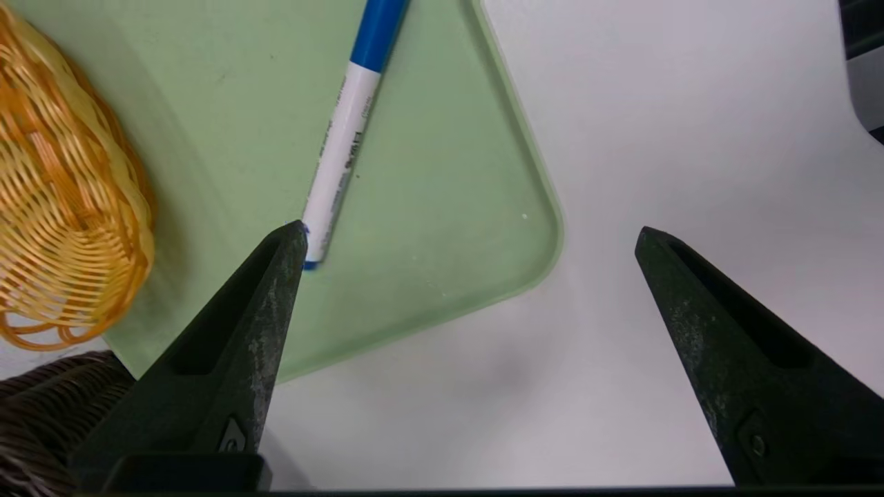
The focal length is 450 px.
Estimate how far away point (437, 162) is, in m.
0.221
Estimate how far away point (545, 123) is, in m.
0.213
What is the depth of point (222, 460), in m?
0.059
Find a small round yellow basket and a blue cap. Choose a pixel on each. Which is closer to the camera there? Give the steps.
Small round yellow basket: at (62, 208), depth: about 22.3 cm
Blue cap: at (378, 33), depth: about 18.9 cm
Compare the depths: 18.9 < 22.3
Closer: blue cap
